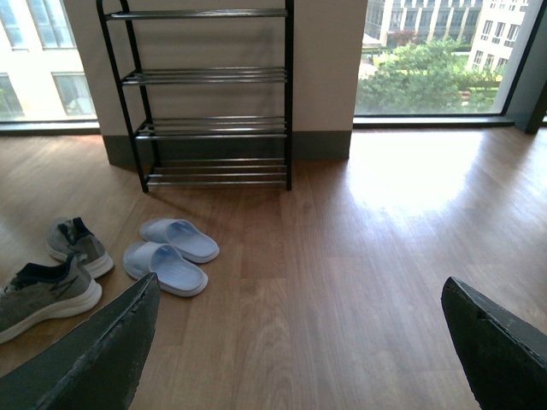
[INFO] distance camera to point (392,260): 84.4 cm
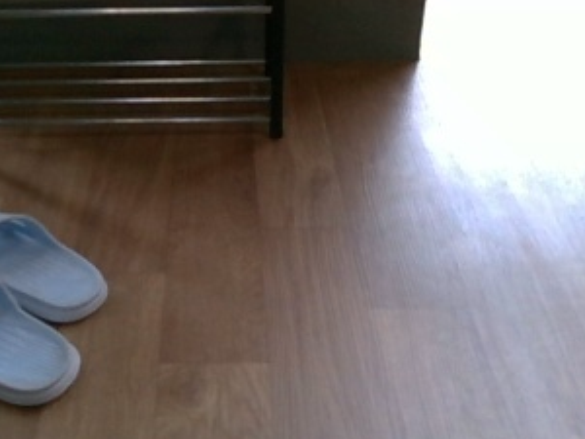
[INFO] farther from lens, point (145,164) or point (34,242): Point (145,164)
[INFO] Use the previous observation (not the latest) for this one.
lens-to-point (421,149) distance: 141.4 cm
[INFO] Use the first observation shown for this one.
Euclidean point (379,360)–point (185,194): 75.2 cm
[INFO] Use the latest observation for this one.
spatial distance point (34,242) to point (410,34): 73.5 cm
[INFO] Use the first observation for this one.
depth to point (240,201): 107.3 cm
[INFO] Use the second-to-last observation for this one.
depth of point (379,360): 62.7 cm
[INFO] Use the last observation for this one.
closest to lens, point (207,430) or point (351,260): Point (207,430)
